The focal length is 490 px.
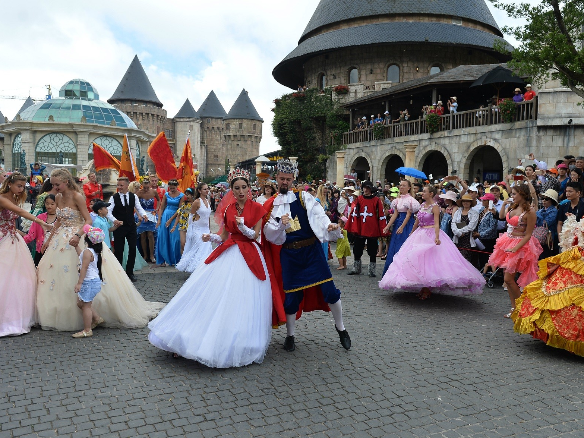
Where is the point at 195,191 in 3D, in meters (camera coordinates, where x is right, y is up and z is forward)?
(-2.11, 0.60, 10.69)

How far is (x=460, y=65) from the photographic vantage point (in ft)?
125

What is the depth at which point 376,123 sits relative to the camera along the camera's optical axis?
31319 millimetres

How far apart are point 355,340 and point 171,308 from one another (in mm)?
2204

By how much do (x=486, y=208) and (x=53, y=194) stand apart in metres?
7.81

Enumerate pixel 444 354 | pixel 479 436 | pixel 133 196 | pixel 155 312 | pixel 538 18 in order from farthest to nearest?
pixel 538 18
pixel 133 196
pixel 155 312
pixel 444 354
pixel 479 436

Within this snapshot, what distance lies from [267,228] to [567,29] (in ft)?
39.5

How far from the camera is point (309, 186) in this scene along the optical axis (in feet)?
48.7

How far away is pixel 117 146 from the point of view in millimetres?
45715

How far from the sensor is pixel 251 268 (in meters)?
4.96

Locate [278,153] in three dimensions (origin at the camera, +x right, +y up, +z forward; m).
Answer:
(-1.25, 6.39, 47.31)

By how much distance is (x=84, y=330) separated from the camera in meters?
5.73

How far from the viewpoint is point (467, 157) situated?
23758 millimetres

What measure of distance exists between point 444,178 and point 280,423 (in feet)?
43.2

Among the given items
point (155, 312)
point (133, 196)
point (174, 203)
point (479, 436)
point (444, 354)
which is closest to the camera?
point (479, 436)

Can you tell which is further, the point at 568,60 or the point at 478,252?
the point at 568,60

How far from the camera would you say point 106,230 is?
8462 millimetres

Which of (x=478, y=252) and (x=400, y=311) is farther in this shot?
(x=478, y=252)

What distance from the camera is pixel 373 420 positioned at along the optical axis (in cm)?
372

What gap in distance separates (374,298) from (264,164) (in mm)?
31277

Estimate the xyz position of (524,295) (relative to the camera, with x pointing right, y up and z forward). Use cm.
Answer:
(268, -88, 554)

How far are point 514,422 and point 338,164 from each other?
27.9m

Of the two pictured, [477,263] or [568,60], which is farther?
[568,60]
